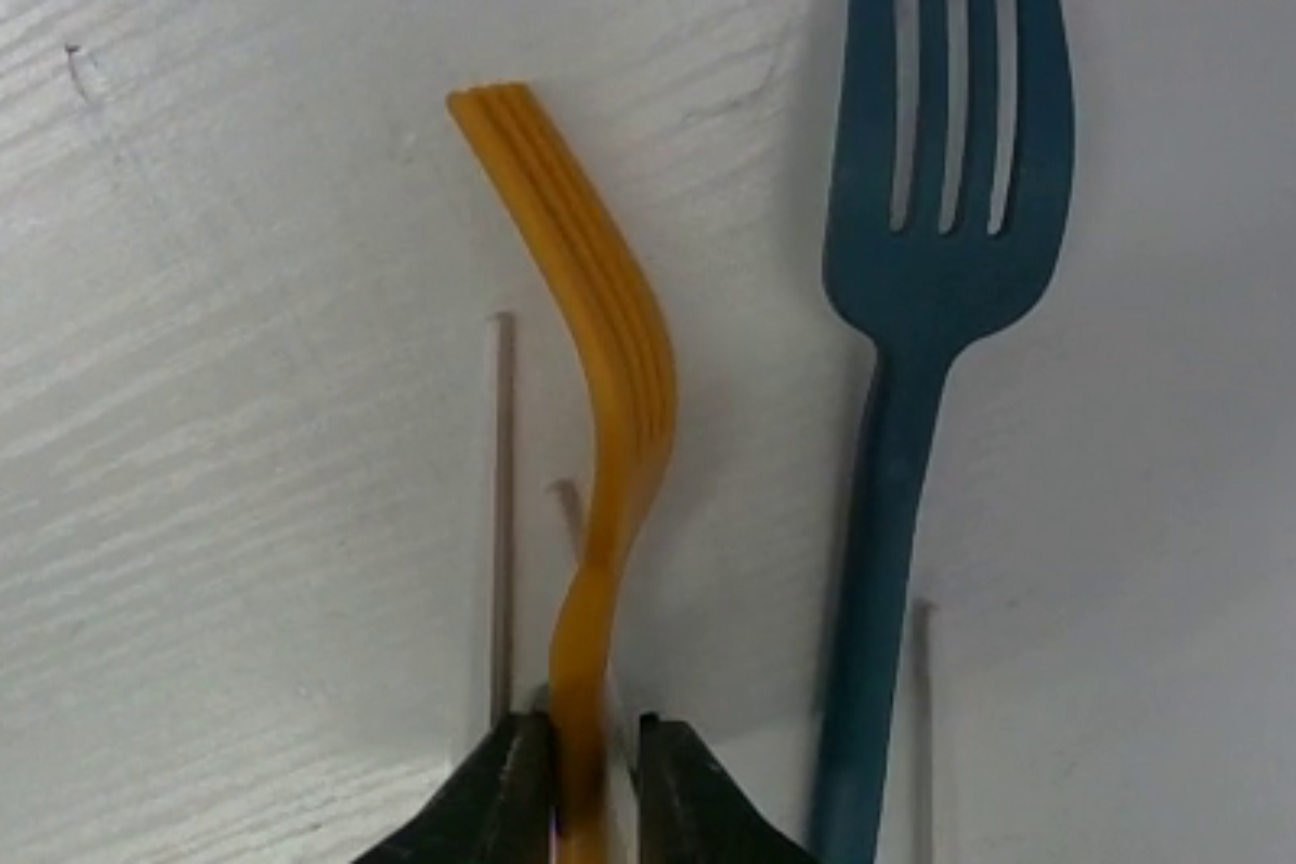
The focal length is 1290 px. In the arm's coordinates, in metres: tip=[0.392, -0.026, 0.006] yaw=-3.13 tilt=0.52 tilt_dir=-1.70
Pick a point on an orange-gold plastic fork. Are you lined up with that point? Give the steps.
Orange-gold plastic fork: pixel (576, 245)
Going straight down, the gripper lands at: (589, 743)
Offset right in the image ≈ 0.000 m
Offset up in the image ≈ 0.057 m
Image right, in the arm's axes = (cos(yaw), sin(yaw)) = (cos(-3.13), sin(-3.13)) = (-1.000, -0.012)
Image up, in the arm's axes = (-sin(yaw), cos(yaw)) = (0.012, -1.000)
Move = offset right × image right + offset up × image up = 0.000 × (-1.000, -0.012) + 0.057 × (0.012, -1.000) = (0.001, -0.057) m
Goal = tip + move = (0.392, -0.026) + (0.001, -0.057) = (0.393, -0.083) m
Distance to move = √(0.001² + (-0.057)²) = 0.057 m
Lined up (within 0.02 m)? 0.057 ≥ 0.02, so no
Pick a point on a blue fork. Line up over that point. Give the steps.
Blue fork: pixel (930, 287)
Going straight down, the gripper lands at: (589, 743)
Offset right in the image ≈ 0.038 m
Offset up in the image ≈ 0.052 m
Image right, in the arm's axes = (cos(yaw), sin(yaw)) = (cos(-3.13), sin(-3.13)) = (-1.000, -0.012)
Image up, in the arm's axes = (-sin(yaw), cos(yaw)) = (0.012, -1.000)
Move = offset right × image right + offset up × image up = 0.038 × (-1.000, -0.012) + 0.052 × (0.012, -1.000) = (-0.037, -0.052) m
Goal = tip + move = (0.392, -0.026) + (-0.037, -0.052) = (0.355, -0.078) m
Distance to move = √((-0.037)² + (-0.052)²) = 0.064 m
Lined up before moving (within 0.02 m)? 0.064 ≥ 0.02, so no
